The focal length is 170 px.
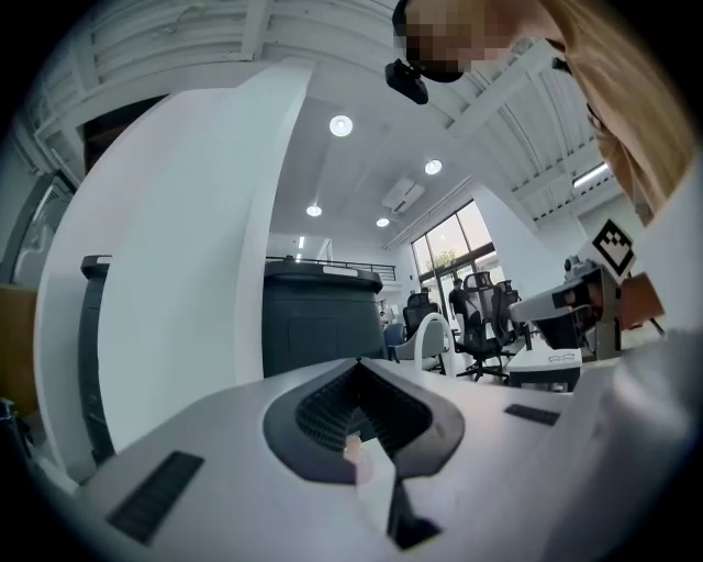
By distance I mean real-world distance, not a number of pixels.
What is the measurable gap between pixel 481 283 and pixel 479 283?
0.023m

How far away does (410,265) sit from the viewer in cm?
637.9

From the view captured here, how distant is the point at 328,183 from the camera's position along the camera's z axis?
449.1 cm

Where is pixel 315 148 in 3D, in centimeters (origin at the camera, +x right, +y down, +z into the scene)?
(-96.8, -328.6, 350.2)

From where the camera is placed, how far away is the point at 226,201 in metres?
0.199

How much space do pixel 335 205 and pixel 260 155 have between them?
5424 mm

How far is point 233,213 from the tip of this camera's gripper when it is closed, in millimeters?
251

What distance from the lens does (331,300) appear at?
55.7 cm

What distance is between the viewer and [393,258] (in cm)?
692.1

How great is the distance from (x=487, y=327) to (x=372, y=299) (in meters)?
1.474

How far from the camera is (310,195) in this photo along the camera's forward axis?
4.744 metres

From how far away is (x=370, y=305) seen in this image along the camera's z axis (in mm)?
663

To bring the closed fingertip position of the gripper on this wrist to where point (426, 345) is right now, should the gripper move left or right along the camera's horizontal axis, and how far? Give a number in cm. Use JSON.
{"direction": "right", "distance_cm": 55.2}

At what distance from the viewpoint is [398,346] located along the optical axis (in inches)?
48.59

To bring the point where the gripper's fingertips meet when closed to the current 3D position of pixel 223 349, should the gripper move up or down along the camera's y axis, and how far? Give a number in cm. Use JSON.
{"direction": "down", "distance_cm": 2.7}

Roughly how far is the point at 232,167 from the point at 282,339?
42.8 cm

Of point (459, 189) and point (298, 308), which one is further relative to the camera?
point (459, 189)

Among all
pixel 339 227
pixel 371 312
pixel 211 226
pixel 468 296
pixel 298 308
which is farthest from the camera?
pixel 339 227

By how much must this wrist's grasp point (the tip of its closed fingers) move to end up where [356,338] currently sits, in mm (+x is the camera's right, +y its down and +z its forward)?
(0, 158, 456)

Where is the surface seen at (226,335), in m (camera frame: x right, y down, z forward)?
(-0.147, 0.065, 0.159)

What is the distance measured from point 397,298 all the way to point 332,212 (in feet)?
13.273

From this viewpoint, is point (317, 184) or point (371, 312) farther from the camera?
point (317, 184)

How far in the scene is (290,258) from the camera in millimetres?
5667

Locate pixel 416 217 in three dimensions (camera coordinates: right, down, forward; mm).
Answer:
(2209, -2161, 5474)

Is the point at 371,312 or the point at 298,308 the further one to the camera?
the point at 371,312

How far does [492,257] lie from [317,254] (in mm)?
5791

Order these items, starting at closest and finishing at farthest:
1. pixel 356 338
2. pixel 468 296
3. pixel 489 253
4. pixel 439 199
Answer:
1. pixel 356 338
2. pixel 468 296
3. pixel 489 253
4. pixel 439 199
